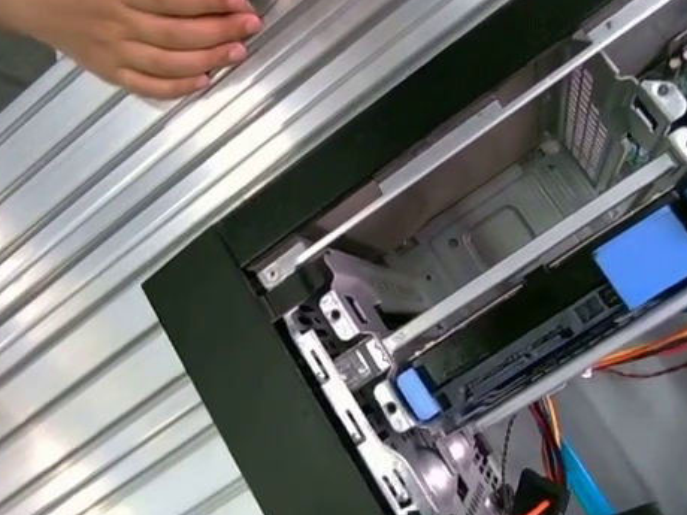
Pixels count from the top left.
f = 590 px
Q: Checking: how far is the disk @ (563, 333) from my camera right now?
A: About 18.1 centimeters
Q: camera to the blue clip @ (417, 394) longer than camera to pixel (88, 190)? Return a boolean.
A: False
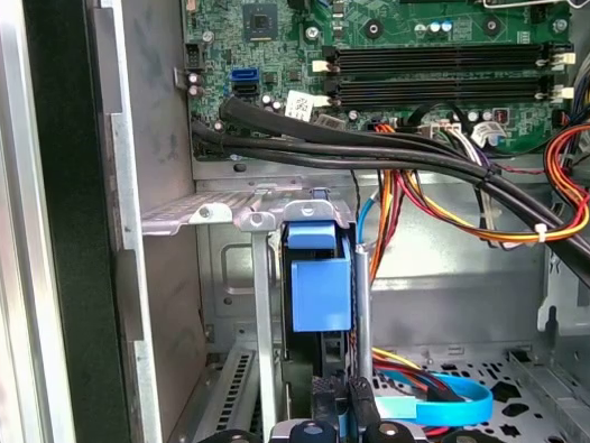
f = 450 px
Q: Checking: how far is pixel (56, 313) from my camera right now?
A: About 14.7 centimeters
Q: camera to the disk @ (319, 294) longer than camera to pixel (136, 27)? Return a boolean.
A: False
